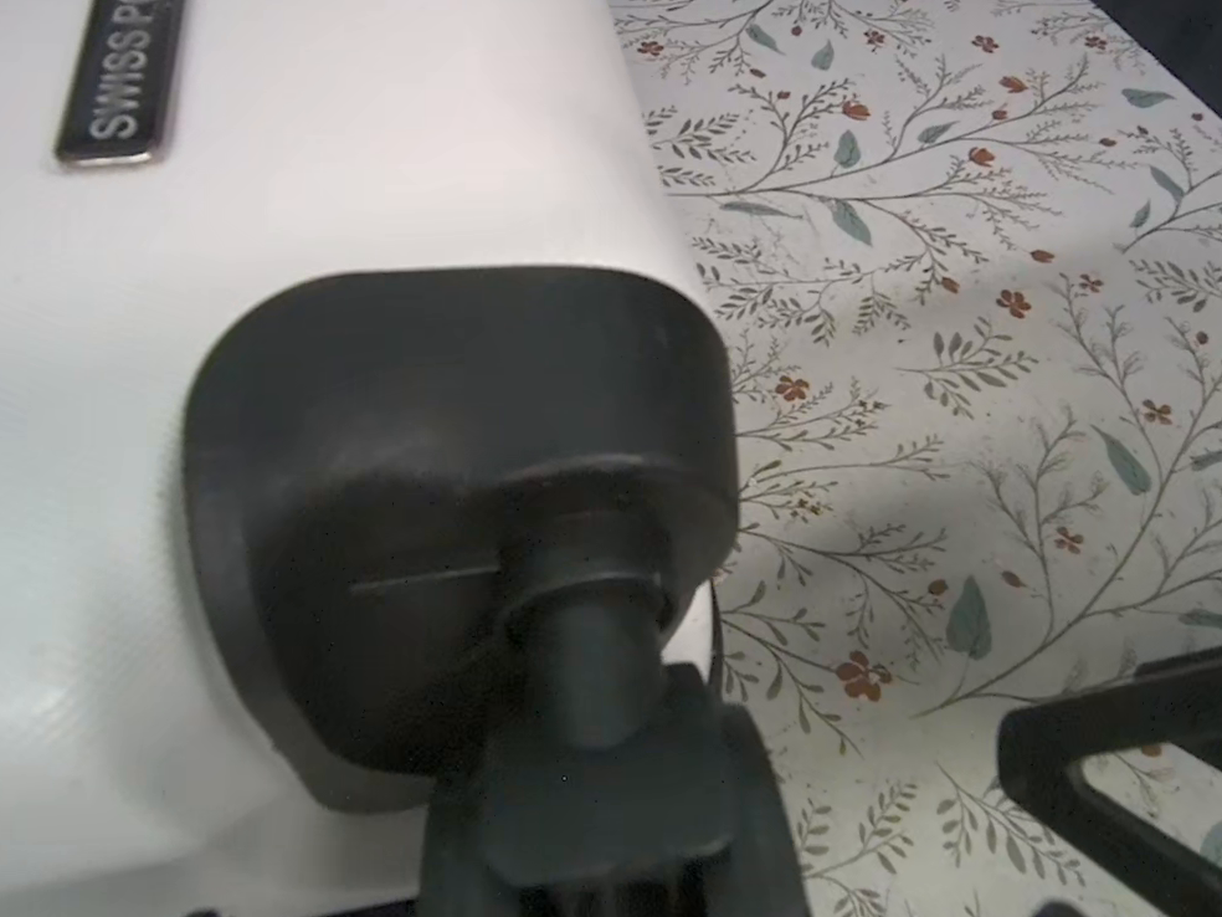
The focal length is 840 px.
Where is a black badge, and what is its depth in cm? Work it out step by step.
Location: (123, 57)
Edge pixels: (83, 48), (174, 63)
Apparent span = √((174 − 83)² + (63 − 48)²) = 92 px
Physical span ≈ 1.5 cm
Depth = focal length × physical span ÷ apparent span = 840 × 1.5 ÷ 92 = 13.7 cm
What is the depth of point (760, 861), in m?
0.092
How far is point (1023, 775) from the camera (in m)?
0.156
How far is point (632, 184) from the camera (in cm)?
12.6
